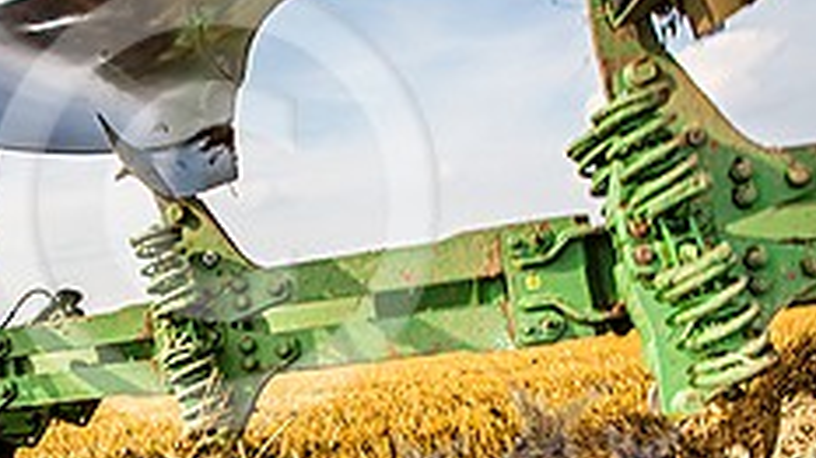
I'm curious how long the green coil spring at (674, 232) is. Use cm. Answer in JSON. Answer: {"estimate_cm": 40}
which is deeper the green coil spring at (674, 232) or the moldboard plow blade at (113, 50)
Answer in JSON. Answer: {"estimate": "moldboard plow blade"}
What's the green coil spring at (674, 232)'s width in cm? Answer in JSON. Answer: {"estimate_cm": 12}
